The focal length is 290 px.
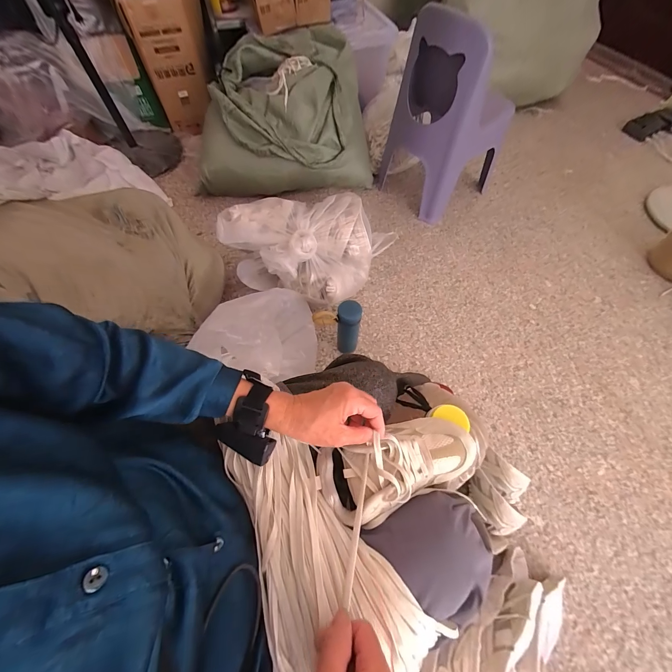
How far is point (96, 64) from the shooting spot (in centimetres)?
143.0

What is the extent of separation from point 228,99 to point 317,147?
0.376 meters

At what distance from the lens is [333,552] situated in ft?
1.084

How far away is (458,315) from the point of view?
101.5 centimetres

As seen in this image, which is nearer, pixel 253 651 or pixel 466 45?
pixel 253 651

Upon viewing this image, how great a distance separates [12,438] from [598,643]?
107.2 cm

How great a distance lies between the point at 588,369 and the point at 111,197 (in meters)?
1.471

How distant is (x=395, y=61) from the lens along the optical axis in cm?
136.3

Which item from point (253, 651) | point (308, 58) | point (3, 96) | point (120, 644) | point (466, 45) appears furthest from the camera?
point (3, 96)

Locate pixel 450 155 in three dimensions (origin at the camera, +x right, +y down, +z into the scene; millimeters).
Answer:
(397, -626, 1020)

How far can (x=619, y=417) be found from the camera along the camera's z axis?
2.820ft

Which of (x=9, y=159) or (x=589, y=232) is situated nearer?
(x=589, y=232)

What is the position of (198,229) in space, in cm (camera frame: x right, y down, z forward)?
(-56.5, -43.4, 120.2)

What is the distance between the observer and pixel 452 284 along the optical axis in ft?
3.512

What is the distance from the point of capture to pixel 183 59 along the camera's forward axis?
1.298m

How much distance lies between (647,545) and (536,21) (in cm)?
189.7

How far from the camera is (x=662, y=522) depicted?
2.414 ft

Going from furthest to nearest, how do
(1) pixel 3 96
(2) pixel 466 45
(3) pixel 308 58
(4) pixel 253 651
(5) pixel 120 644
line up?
(1) pixel 3 96 > (3) pixel 308 58 > (2) pixel 466 45 > (4) pixel 253 651 > (5) pixel 120 644

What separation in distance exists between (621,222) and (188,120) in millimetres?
2035

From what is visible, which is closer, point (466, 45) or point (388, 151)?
point (466, 45)

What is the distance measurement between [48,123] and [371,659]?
2.180m

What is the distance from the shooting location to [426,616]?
30.6 cm

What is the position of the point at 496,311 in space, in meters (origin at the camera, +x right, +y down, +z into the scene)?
(0.559, -0.084, 1.022)
